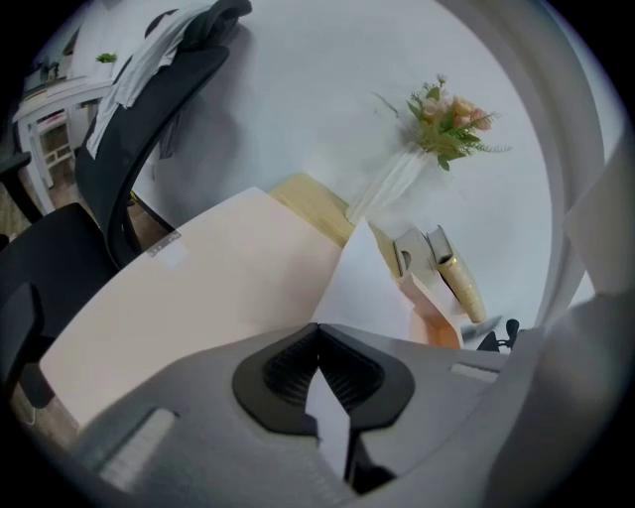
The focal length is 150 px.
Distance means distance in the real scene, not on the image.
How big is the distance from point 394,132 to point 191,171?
690 millimetres

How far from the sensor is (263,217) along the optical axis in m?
0.199

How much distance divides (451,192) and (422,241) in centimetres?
16.8

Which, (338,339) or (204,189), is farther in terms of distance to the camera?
(204,189)

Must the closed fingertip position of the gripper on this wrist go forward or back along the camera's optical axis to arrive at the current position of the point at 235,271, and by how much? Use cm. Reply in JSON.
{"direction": "forward", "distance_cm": 2.8}

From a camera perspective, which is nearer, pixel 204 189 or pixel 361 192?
pixel 361 192

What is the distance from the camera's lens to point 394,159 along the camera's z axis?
24.3cm

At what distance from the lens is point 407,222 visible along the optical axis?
399 millimetres

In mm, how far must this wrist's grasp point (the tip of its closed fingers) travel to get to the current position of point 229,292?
92

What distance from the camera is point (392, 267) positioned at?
34.4 cm

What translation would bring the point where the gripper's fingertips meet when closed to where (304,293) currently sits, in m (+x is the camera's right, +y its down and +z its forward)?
(-0.024, -0.007, 0.058)

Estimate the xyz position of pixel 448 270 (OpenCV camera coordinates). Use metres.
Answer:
(0.256, 0.035, 0.237)

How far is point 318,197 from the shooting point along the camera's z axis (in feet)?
1.076

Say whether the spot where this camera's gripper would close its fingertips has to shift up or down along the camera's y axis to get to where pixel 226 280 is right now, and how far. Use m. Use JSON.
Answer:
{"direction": "up", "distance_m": 0.027}

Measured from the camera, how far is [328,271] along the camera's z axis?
0.208 metres

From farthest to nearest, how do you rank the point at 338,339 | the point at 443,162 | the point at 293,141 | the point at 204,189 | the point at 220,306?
the point at 204,189 → the point at 293,141 → the point at 443,162 → the point at 220,306 → the point at 338,339

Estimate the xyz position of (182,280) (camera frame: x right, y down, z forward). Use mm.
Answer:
(-119, 24, 104)

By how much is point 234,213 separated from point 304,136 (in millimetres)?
293

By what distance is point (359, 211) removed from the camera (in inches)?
12.44

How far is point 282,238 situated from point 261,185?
1.076 ft

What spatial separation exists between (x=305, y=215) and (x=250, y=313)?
7.18 inches

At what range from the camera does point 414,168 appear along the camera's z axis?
0.762ft

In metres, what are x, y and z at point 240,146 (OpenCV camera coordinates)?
(-0.229, -0.317, 0.363)

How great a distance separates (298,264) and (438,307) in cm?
27.0

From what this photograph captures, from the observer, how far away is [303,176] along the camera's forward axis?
0.357 m

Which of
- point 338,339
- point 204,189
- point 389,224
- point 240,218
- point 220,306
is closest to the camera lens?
point 338,339

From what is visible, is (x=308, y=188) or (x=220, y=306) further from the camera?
(x=308, y=188)
